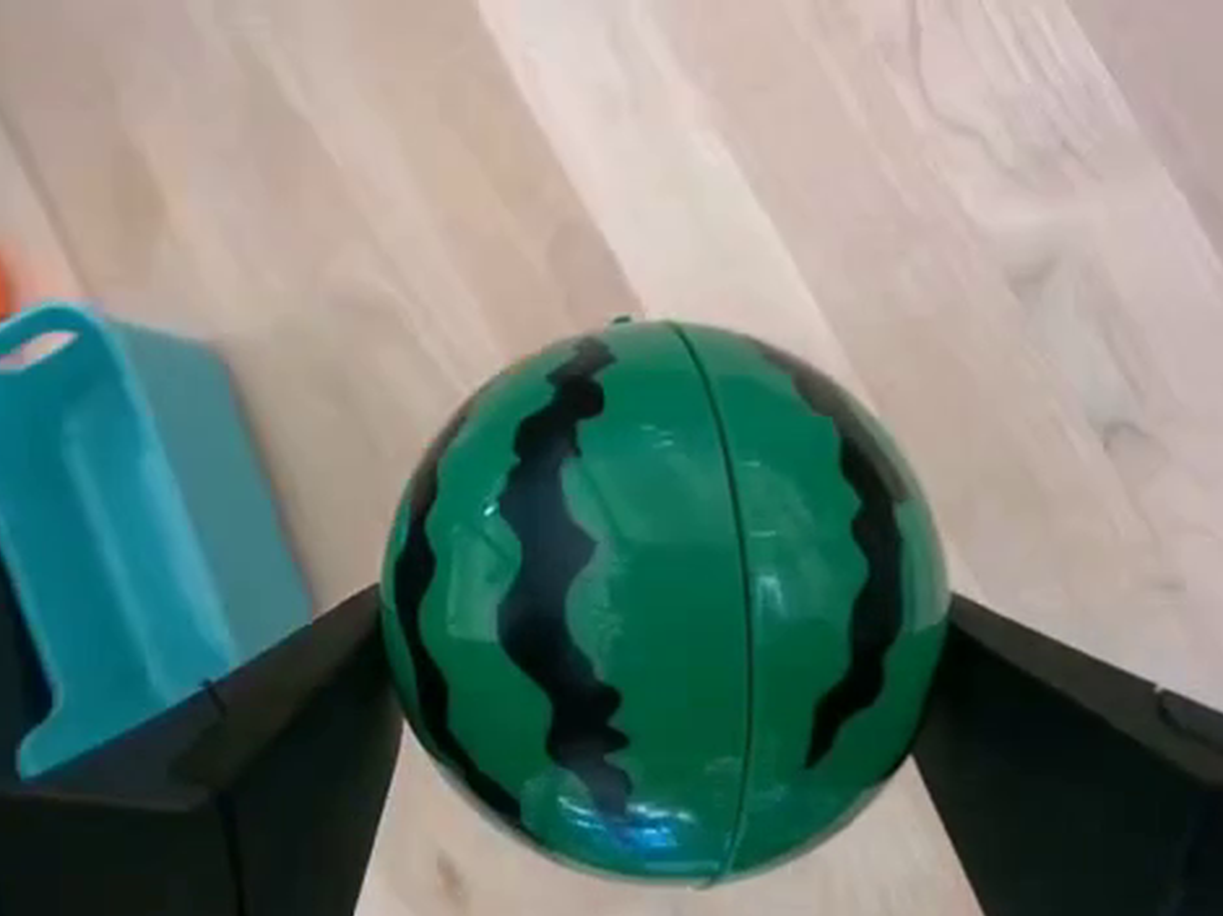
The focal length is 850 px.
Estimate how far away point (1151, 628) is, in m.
0.230
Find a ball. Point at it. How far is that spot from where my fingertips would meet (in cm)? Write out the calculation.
Where the fingertips would meet: at (647, 615), depth ≈ 10.9 cm
Ball: at (670, 594), depth ≈ 6.6 cm
Ahead = object depth - fingertip depth = 6.6 - 10.9 = -4.3 cm
Right of the fingertips ≈ -0.2 cm
Down from the fingertips ≈ -0.9 cm
Straight-line distance = √(ahead² + right² + down²) = √((-4.3)² + (-0.2)² + (-0.9)²) = 4.4 cm
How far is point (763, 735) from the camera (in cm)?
6.6
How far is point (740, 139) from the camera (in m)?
0.253
